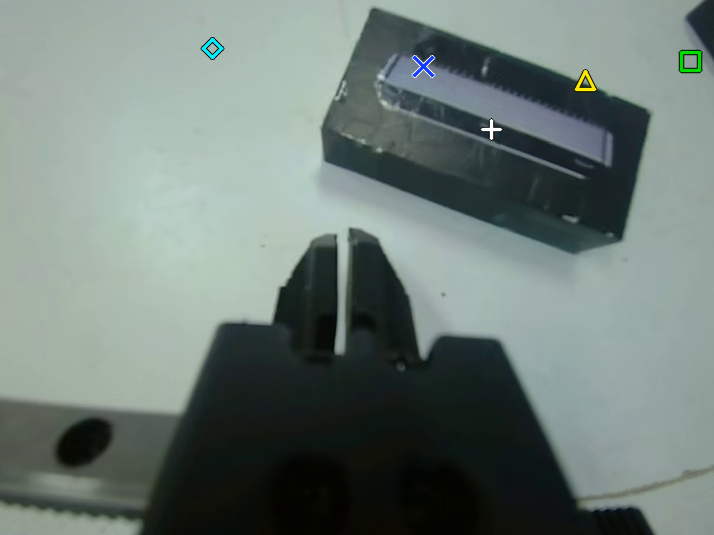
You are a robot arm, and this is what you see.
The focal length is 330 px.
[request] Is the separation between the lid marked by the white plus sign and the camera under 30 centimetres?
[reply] yes
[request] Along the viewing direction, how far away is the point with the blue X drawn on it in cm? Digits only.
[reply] 12.8
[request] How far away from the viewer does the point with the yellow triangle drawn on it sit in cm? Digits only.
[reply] 15.3
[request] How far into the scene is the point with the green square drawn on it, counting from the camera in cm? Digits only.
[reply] 15.4
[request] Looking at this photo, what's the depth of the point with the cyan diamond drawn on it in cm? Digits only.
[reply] 15.7
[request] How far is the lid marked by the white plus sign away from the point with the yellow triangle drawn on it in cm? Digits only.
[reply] 7.5
